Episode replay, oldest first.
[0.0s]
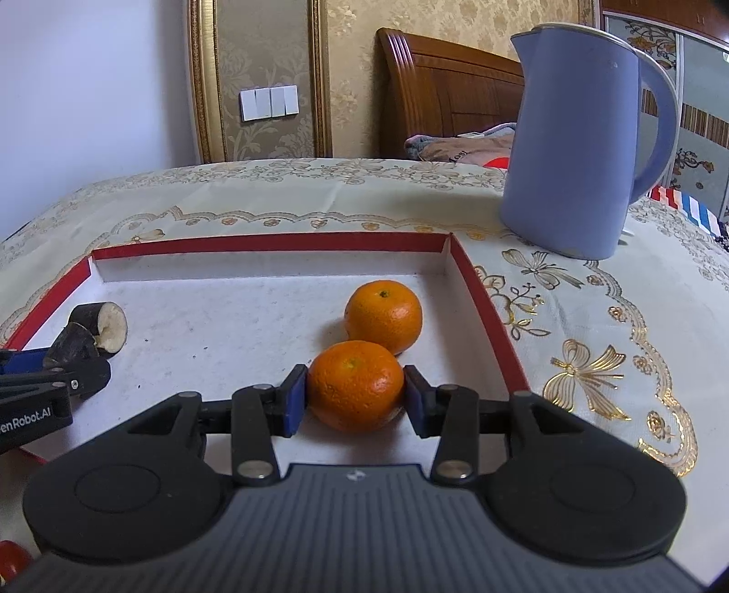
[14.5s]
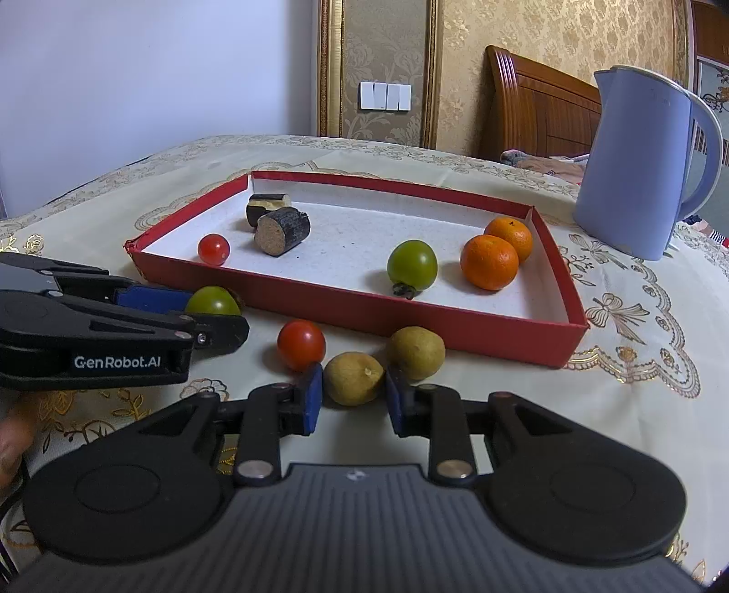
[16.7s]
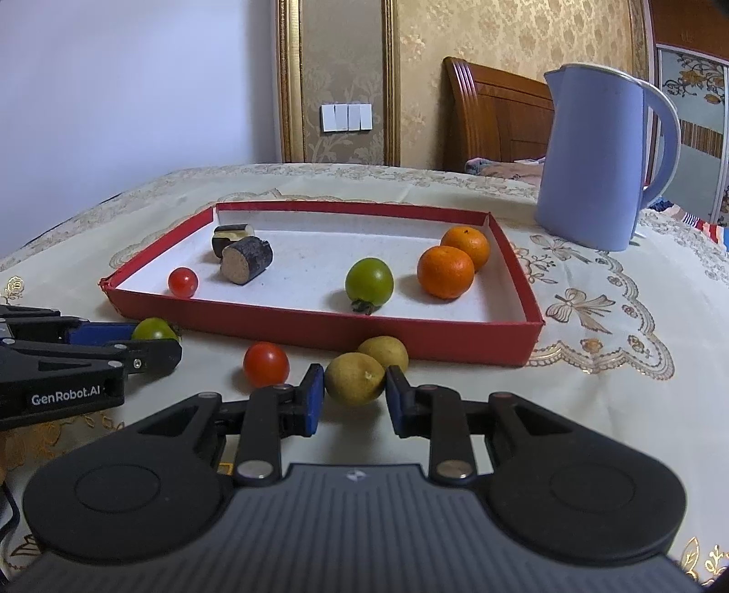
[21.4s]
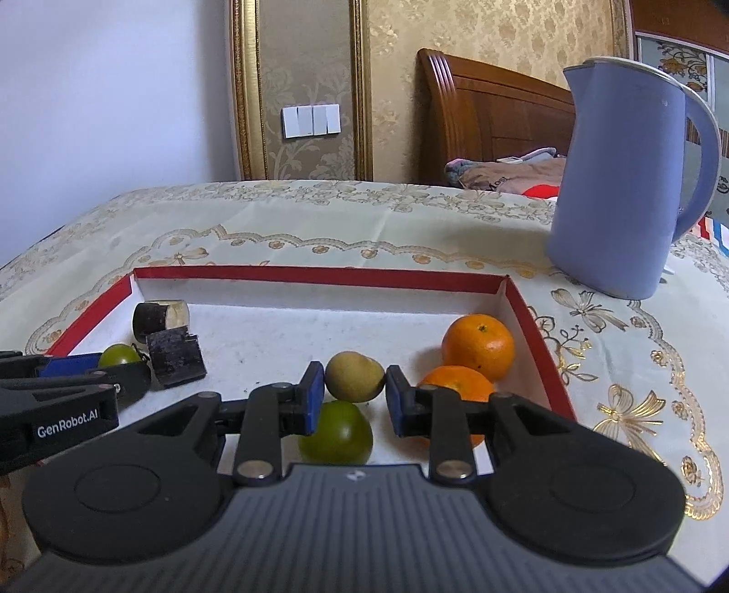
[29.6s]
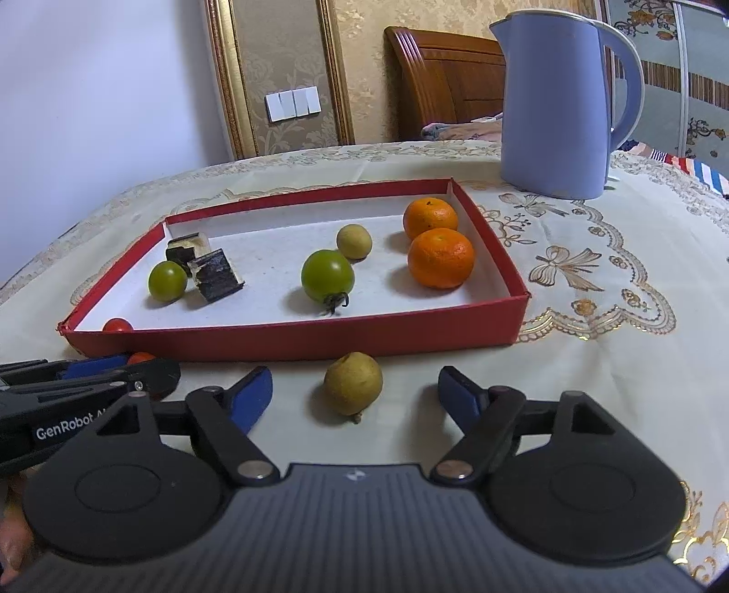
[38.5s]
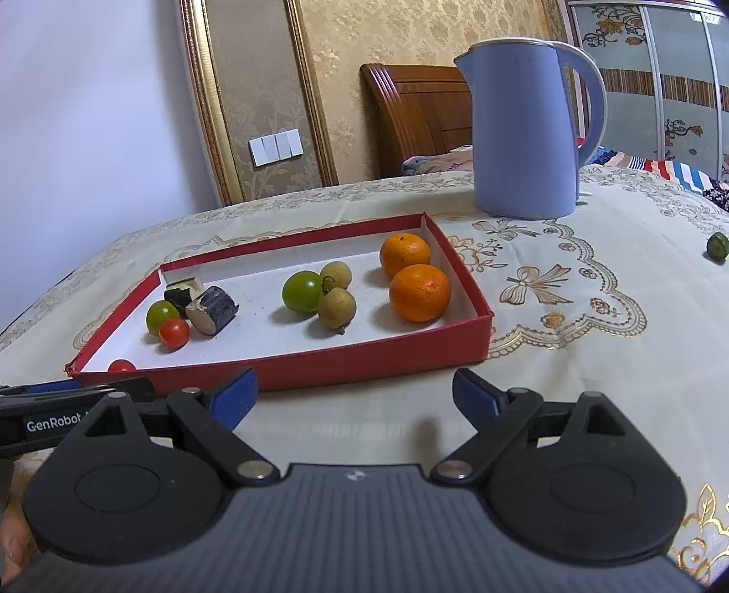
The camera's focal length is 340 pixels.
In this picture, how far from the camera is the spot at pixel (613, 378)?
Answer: Depth: 15.0 cm.
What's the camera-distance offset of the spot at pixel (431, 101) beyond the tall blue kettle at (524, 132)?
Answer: Estimated 90.3 cm.
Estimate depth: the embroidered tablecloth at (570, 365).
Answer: Depth: 16.9 cm.
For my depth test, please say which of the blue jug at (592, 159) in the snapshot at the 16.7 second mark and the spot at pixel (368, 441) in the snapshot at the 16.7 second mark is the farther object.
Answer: It's the blue jug at (592, 159) in the snapshot at the 16.7 second mark.
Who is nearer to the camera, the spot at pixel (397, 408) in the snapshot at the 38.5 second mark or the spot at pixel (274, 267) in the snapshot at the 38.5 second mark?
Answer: Looks like the spot at pixel (397, 408) in the snapshot at the 38.5 second mark.
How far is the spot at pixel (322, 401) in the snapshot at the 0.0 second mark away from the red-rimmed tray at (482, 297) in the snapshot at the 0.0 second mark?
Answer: Close to 10.9 cm.
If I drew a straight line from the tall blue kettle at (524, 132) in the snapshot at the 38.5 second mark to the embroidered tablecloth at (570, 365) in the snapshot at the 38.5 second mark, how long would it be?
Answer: That's roughly 29.4 cm.
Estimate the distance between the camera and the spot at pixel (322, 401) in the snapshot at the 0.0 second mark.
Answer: Roughly 12.6 cm.
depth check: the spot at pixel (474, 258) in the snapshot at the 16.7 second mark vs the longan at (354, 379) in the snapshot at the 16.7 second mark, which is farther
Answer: It's the spot at pixel (474, 258) in the snapshot at the 16.7 second mark.
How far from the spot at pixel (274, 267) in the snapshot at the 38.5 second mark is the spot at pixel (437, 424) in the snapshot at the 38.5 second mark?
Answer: Estimated: 25.3 cm.
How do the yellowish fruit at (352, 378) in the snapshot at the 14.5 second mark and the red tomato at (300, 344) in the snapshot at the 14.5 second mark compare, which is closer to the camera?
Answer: Looks like the yellowish fruit.
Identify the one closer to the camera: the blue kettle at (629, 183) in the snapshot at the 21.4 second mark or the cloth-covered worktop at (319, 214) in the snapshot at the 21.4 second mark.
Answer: The blue kettle sits closer.
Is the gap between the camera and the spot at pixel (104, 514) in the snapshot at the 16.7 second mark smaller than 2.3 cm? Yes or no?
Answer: no
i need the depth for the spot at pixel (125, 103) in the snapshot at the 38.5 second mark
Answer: I'd say 75.4 cm.
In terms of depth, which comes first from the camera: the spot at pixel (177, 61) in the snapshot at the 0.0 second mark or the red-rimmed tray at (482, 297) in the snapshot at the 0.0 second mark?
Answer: the red-rimmed tray at (482, 297) in the snapshot at the 0.0 second mark
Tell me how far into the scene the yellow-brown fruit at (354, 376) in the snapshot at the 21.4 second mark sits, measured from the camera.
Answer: Estimated at 13.5 cm.
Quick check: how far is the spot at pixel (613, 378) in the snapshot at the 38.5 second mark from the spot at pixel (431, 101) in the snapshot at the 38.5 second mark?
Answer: Around 138.5 cm, point to point.
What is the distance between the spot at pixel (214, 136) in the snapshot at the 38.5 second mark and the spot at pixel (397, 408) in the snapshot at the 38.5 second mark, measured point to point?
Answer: About 97.6 cm apart.
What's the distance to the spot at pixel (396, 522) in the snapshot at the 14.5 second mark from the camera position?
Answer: It's about 4.5 cm away.
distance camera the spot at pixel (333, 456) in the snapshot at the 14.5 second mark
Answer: Estimated at 13.3 cm.
